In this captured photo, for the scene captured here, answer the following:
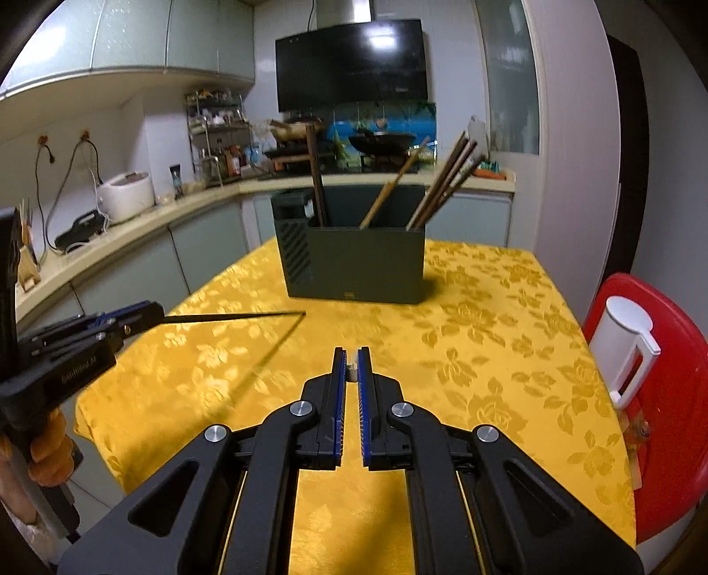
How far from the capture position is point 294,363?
0.301 metres

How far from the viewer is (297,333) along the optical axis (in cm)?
35.1

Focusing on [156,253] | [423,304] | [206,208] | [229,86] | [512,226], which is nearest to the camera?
[423,304]

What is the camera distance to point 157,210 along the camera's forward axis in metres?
0.915

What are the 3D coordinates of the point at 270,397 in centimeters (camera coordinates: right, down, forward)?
(-8.4, 11.1, 25.7)

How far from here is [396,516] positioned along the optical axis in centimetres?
14.6

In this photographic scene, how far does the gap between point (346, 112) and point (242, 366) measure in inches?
60.83

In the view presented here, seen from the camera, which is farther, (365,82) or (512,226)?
(365,82)

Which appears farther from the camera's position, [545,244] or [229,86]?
[229,86]

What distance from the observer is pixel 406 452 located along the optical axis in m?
0.064

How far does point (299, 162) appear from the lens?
3.902 feet

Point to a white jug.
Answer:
(624, 341)

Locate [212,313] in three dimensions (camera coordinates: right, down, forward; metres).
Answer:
(-0.227, 0.037, 0.403)

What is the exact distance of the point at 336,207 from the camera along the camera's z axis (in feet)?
1.256

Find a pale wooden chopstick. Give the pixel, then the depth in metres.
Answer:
[352, 369], 0.116 metres

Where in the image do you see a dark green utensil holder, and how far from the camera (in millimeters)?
[354,266], 378 millimeters

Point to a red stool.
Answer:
[664,354]

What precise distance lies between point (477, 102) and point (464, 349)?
1.497 m

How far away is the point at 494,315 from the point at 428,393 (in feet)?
0.574

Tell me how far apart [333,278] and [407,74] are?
1.318m

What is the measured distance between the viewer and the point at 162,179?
1054 mm
